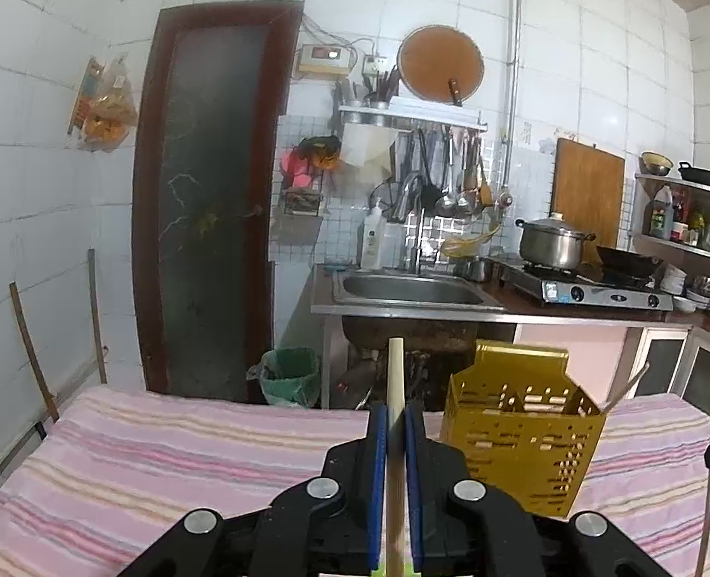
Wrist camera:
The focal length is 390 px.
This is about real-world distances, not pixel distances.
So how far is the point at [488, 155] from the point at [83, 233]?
1.78m

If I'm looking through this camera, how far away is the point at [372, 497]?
0.08m

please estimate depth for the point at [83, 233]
1.41m

